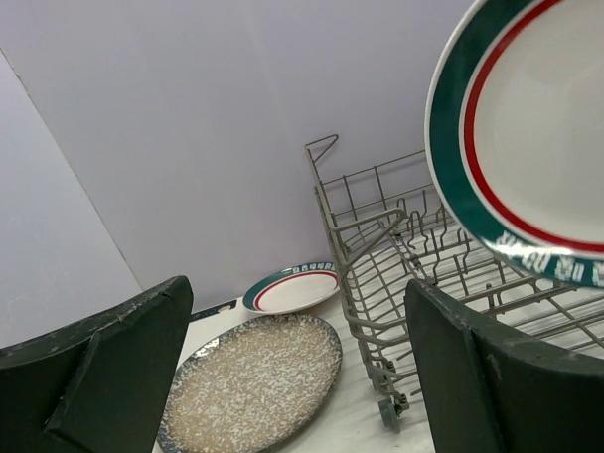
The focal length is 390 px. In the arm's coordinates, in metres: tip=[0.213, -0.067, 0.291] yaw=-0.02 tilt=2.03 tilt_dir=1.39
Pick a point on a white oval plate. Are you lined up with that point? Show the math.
White oval plate: at (530, 126)
Spot straight below the gripper: below the image
Offset right in the image ~ 0.151 m
Offset up in the image ~ 0.127 m
Image right, in the arm's axes = (cos(yaw), sin(yaw)) = (cos(-0.02), sin(-0.02)) = (1.000, -0.020)
Image up, in the arm's axes = (-sin(yaw), cos(yaw)) = (0.020, 1.000)
Move = offset right * image right + offset up * image up = 0.151 * (1.000, -0.020) + 0.127 * (0.020, 1.000) = (0.154, 0.124) m
Target = tip + move = (0.213, -0.067) + (0.154, 0.124) = (0.367, 0.057) m
Distance to move = sqrt(0.154**2 + 0.124**2) = 0.198 m
Lined up (within 0.02 m)? 0.198 >= 0.02, so no
